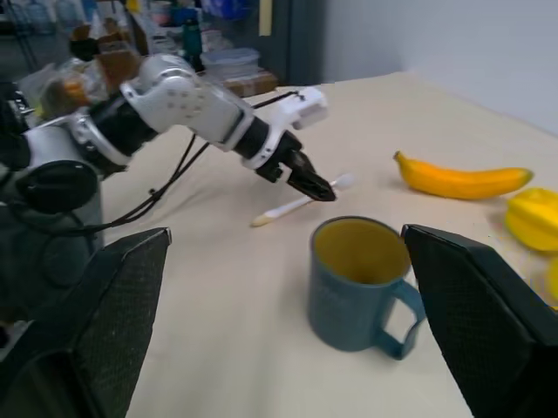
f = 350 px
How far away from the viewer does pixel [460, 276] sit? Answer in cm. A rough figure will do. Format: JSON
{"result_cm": 7}
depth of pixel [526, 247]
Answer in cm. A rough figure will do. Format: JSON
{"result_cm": 39}
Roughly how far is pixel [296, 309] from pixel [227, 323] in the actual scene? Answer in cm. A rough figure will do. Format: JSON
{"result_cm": 7}
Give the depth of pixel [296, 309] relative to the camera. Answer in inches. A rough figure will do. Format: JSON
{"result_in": 13}
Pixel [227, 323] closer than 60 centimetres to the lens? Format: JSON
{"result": true}
